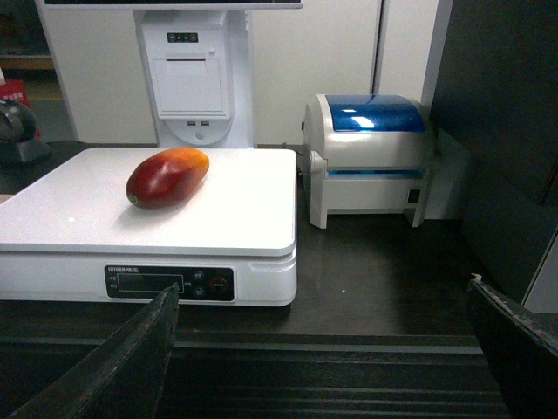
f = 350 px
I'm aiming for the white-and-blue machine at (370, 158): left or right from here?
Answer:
right
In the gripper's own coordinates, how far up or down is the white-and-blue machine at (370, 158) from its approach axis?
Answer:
down by 4.0 inches
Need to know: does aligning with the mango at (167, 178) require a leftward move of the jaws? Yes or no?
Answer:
yes
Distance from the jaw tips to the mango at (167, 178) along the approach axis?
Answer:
approximately 10.6 inches
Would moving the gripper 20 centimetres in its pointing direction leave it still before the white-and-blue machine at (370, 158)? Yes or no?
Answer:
yes
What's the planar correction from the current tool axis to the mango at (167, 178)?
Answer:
left by 5.5 inches, down by 3.3 inches
